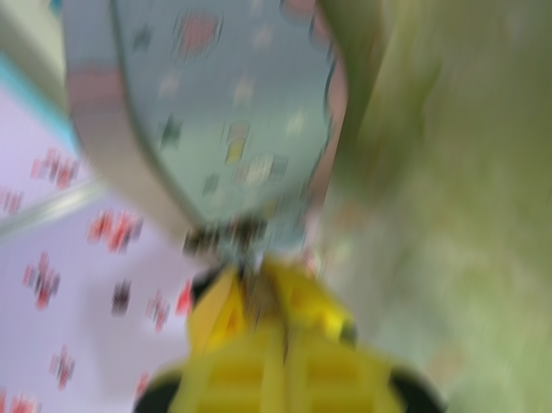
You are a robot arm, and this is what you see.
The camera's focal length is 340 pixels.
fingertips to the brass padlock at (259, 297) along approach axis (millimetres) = 15
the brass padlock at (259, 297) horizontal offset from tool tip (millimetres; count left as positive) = +8
